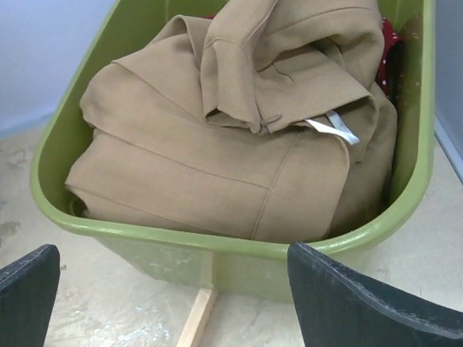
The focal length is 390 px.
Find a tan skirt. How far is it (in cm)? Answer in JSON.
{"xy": [219, 161], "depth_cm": 26.7}
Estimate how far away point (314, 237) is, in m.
0.242
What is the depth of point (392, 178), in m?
0.267
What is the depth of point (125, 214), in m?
0.277
